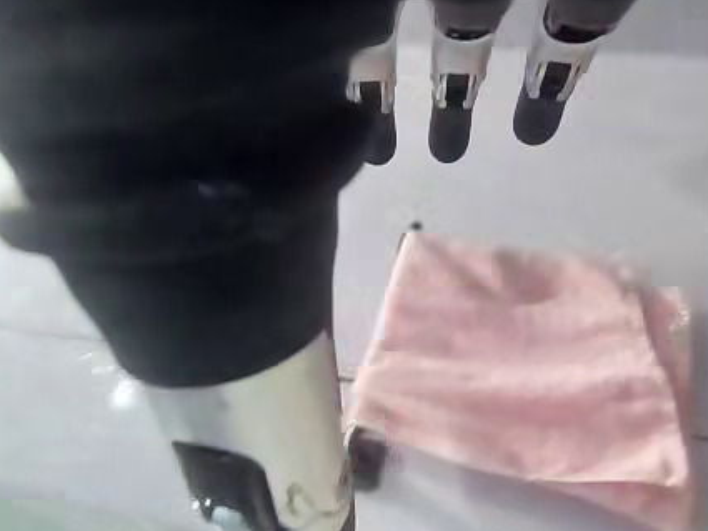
the point at (613,247)/the point at (279,516) closer to camera: The point at (279,516).
distance camera to the point at (545,263): 62.1cm.
depth at the point at (184,158): 4.8cm.
the point at (595,2) vs the point at (349,220) nearer camera: The point at (595,2).
sensor-to-point at (390,513) distance: 48.9cm.
